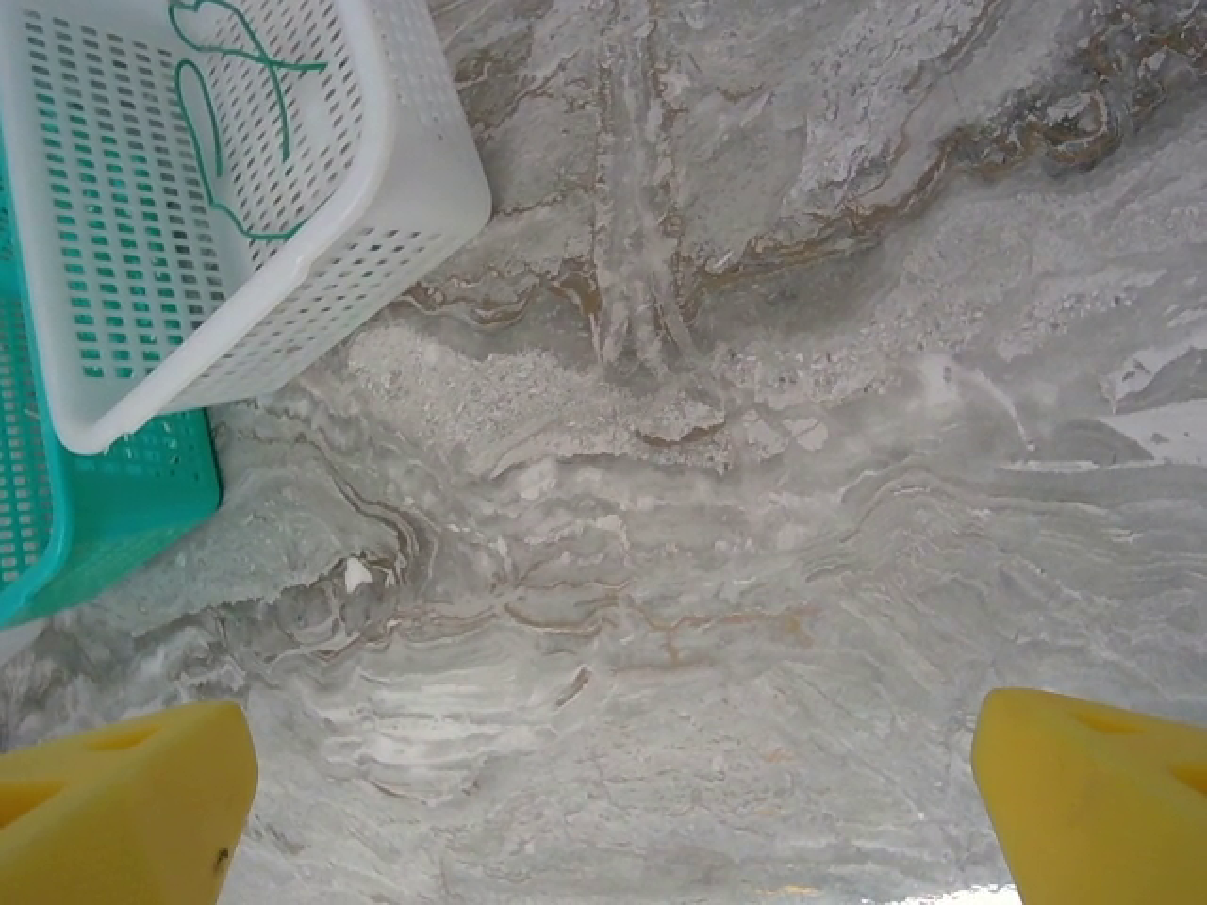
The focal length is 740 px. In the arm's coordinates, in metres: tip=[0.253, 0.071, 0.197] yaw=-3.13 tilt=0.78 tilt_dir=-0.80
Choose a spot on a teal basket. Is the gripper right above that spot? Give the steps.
Teal basket: pixel (85, 519)
Where the gripper would land: (919, 596)
Offset right in the picture ≈ -0.374 m
Offset up in the picture ≈ 0.032 m
Picture right, in the arm's axes = (cos(yaw), sin(yaw)) = (cos(-3.13), sin(-3.13)) = (-1.000, -0.012)
Picture up, in the arm's axes = (-sin(yaw), cos(yaw)) = (0.012, -1.000)
Move = offset right * picture right + offset up * picture up = -0.374 * (-1.000, -0.012) + 0.032 * (0.012, -1.000) = (0.374, -0.028) m
Goal = tip + move = (0.253, 0.071) + (0.374, -0.028) = (0.627, 0.043) m
Length of the move = sqrt(0.374^2 + (-0.028)^2) = 0.375 m
Lined up (within 0.02 m)? 0.375 >= 0.02, so no
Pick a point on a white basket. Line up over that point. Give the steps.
White basket: pixel (165, 312)
Where the gripper would land: (919, 596)
Offset right in the picture ≈ -0.383 m
Offset up in the picture ≈ 0.150 m
Picture right, in the arm's axes = (cos(yaw), sin(yaw)) = (cos(-3.13), sin(-3.13)) = (-1.000, -0.012)
Picture up, in the arm's axes = (-sin(yaw), cos(yaw)) = (0.012, -1.000)
Move = offset right * picture right + offset up * picture up = -0.383 * (-1.000, -0.012) + 0.150 * (0.012, -1.000) = (0.385, -0.145) m
Goal = tip + move = (0.253, 0.071) + (0.385, -0.145) = (0.638, -0.074) m
Length of the move = sqrt(0.385^2 + (-0.145)^2) = 0.411 m
Lined up to begin with (within 0.02 m)? 0.411 >= 0.02, so no
